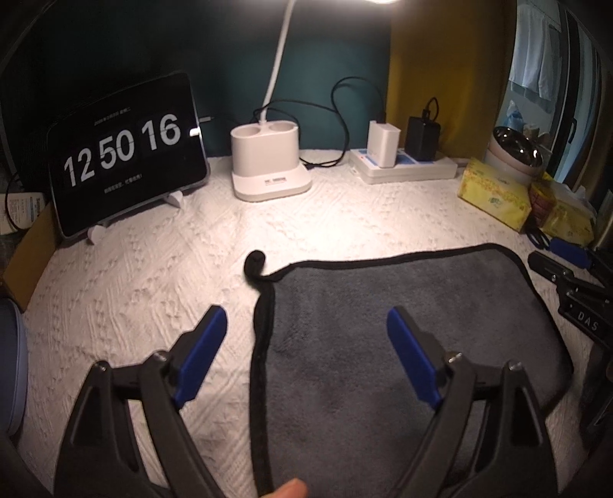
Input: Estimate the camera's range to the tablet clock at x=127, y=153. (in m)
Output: Roughly 0.229 m.
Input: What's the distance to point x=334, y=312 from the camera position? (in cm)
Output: 16.7 cm.
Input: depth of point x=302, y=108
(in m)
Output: 0.302 m, roughly.
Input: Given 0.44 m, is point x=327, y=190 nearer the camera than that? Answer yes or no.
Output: yes
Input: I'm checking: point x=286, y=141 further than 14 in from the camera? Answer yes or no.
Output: no
